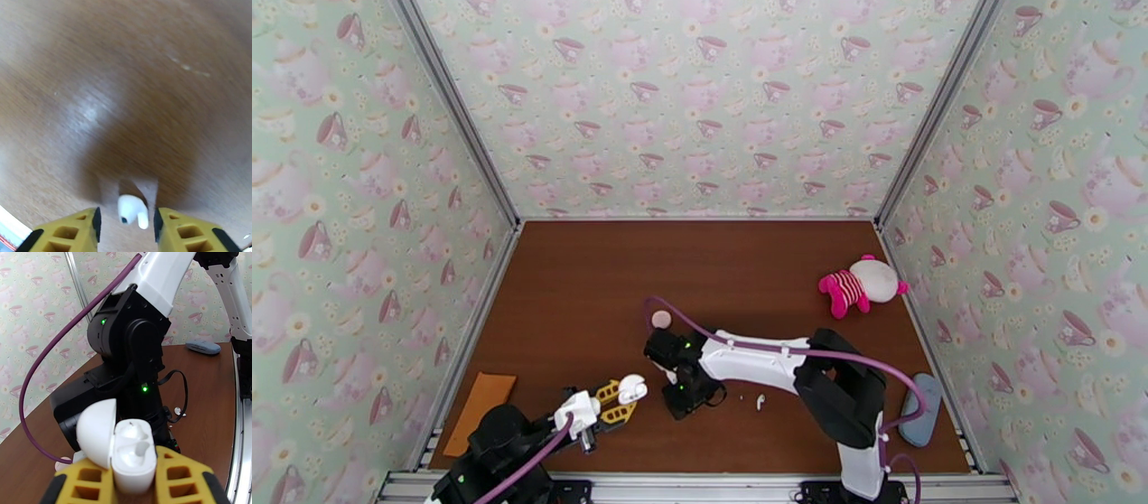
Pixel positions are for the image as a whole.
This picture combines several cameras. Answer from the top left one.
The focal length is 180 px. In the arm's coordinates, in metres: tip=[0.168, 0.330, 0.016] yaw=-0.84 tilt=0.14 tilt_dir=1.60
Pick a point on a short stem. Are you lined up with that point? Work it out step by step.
Short stem: at (143, 220)
Going straight down, the gripper lands at: (134, 213)
Error right in the picture ≈ 0.005 m
Error up in the picture ≈ -0.007 m
Picture right, in the arm's axes = (cos(yaw), sin(yaw)) = (cos(-0.84), sin(-0.84)) = (0.667, -0.745)
Picture up, in the arm's axes = (-sin(yaw), cos(yaw)) = (0.745, 0.667)
Move = error right × picture right + error up × picture up = 0.005 × (0.667, -0.745) + (-0.007) × (0.745, 0.667) = (-0.002, -0.008) m
Goal = tip + move = (0.168, 0.330) + (-0.002, -0.008) = (0.166, 0.322) m
Length of the move = √((-0.002)² + (-0.008)²) = 0.008 m
Lined up (within 0.02 m)? 0.008 < 0.02, so yes
